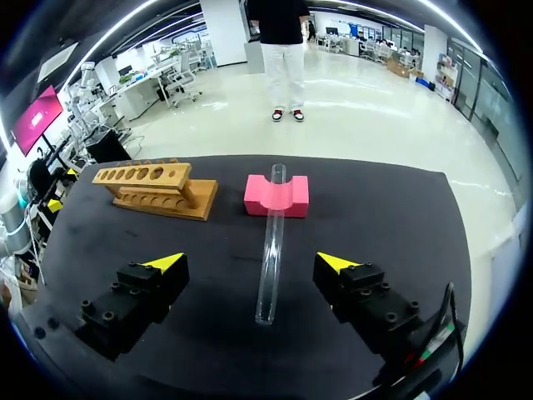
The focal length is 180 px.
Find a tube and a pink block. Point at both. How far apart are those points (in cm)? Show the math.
Tube: at (267, 299), depth ≈ 17.1 cm
Pink block: at (289, 196), depth ≈ 21.7 cm
Difference across the image ≈ 11.8 cm
Depth difference = 21.7 − 17.1 = 4.6 cm
Distance = √(difference across the image² + depth difference²) = √(11.8² + 4.6²) = 12.7 cm
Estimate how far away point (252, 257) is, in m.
0.21
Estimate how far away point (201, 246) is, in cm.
22.4
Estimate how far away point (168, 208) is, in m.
0.26
